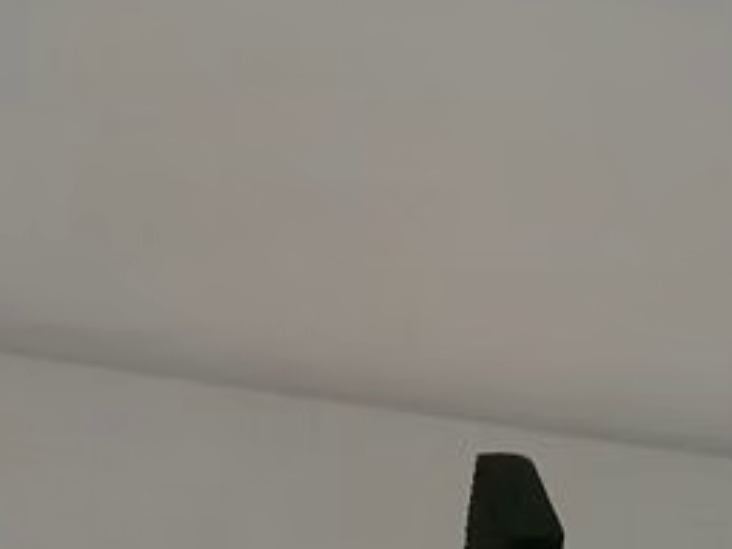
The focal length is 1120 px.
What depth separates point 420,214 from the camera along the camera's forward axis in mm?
409

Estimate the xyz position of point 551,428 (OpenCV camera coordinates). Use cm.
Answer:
(6.9, 5.9, 43.6)

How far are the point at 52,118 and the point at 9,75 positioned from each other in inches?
0.85

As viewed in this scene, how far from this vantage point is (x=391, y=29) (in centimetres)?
38.4

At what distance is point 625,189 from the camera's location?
401 mm

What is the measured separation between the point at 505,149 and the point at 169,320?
0.142 m

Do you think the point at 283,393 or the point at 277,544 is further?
the point at 283,393

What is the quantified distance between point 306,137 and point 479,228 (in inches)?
2.73

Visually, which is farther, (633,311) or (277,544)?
(633,311)

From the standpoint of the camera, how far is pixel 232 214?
415 mm

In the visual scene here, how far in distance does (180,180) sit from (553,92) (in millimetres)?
133

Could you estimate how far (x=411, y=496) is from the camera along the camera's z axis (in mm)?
371

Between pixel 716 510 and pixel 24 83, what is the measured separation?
283 millimetres

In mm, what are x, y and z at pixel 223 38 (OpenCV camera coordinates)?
(-50, -81, 390)

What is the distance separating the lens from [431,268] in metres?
0.418

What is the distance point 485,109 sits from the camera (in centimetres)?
39.3

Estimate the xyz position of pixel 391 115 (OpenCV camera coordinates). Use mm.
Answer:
(8, -54, 396)

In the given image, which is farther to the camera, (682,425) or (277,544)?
(682,425)

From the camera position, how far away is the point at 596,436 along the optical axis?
437mm

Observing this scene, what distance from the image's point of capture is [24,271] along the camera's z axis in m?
0.433

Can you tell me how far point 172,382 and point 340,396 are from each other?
6.7cm
